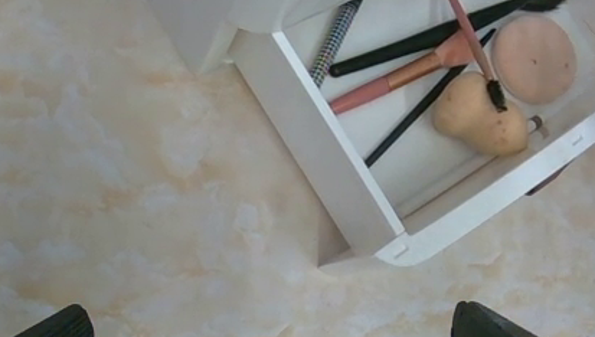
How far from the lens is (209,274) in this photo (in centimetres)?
33.7

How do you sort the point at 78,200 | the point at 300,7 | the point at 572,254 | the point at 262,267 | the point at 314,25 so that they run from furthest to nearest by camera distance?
the point at 572,254
the point at 314,25
the point at 262,267
the point at 78,200
the point at 300,7

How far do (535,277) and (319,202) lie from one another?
0.505ft

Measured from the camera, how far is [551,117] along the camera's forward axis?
0.413 meters

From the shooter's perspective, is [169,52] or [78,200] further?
[169,52]

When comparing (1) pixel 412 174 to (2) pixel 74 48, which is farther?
(1) pixel 412 174

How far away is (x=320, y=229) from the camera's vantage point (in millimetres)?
363

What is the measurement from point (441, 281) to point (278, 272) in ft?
0.342

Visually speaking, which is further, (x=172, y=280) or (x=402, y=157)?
(x=402, y=157)

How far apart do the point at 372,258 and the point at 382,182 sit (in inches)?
3.23

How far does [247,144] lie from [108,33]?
0.098 m

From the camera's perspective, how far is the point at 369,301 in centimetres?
36.2

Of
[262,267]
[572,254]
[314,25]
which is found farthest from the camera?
[572,254]

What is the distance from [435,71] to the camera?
0.395 metres

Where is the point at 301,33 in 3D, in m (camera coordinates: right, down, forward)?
(0.002, -0.078, 0.375)

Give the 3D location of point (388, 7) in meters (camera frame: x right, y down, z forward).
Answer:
(0.055, -0.098, 0.399)

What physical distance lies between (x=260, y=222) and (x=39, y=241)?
0.119 m

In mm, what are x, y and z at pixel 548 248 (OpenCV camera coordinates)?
(164, 53, 410)

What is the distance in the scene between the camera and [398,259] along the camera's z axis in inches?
11.48

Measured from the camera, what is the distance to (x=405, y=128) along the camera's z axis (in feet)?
1.242

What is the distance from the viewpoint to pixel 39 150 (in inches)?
12.75

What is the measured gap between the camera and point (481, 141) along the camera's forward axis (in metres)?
0.356

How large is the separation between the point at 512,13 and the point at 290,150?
180 mm
